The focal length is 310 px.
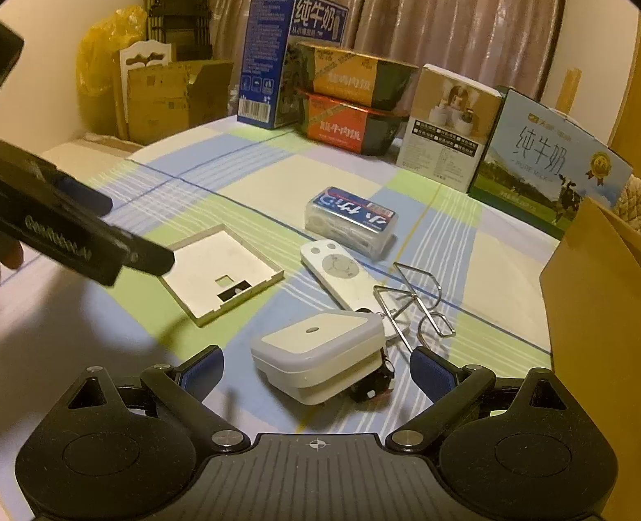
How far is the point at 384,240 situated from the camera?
28.4cm

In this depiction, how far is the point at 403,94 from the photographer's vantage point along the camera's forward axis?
1.425 ft

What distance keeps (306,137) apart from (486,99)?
31.6cm

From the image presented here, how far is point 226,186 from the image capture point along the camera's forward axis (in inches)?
13.76

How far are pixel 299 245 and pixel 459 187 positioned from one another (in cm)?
32.9

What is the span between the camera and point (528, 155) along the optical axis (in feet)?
1.244

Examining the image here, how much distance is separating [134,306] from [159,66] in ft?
3.812

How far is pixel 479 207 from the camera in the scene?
434 mm

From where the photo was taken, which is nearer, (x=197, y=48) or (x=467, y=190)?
(x=467, y=190)

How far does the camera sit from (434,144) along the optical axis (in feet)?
1.457

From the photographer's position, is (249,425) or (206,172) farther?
(206,172)

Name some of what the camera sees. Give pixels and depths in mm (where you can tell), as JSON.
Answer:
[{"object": "cardboard box", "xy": [597, 303]}, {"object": "wire hook", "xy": [416, 298]}, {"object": "worktop", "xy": [256, 188], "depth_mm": 356}, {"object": "white remote", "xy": [338, 274], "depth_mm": 249}]

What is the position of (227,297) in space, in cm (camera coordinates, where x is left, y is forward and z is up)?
(7.0, 22.2, -2.8)

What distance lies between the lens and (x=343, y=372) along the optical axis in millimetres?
144

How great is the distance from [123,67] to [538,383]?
154.0 centimetres

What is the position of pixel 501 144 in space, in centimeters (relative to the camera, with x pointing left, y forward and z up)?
(-27.8, 39.0, 18.3)

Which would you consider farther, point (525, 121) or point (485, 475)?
point (525, 121)

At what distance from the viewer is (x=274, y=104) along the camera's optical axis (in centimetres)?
49.4
